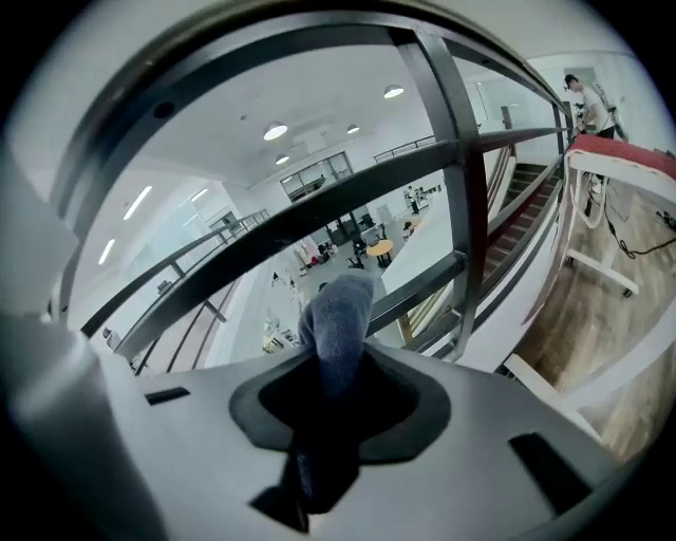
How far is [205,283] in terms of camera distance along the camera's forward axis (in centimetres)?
16.2

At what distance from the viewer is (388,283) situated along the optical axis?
7.380 ft

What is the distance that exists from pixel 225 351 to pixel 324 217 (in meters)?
1.571

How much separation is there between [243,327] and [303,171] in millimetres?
7846

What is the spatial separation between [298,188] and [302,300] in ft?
18.261

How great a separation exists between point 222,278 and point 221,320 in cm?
187.2

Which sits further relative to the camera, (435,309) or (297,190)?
(297,190)

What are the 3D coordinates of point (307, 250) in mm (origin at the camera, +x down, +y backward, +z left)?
(-798, -8201, 1630)

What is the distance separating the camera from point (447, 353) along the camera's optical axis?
0.431 m

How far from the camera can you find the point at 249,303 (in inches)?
69.94

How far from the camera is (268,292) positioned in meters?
2.552

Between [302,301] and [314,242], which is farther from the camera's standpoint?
[314,242]

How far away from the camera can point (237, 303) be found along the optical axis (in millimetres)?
1782

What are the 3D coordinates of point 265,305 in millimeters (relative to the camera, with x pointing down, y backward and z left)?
(585, -2198, 1083)

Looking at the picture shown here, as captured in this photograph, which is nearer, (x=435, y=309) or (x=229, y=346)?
(x=229, y=346)

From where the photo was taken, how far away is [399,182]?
182mm

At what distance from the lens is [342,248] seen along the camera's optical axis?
8.640 metres

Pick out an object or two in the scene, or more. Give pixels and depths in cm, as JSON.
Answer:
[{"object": "cloth", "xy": [338, 313], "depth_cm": 10.3}, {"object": "black railing bars", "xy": [318, 217], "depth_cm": 17.6}]
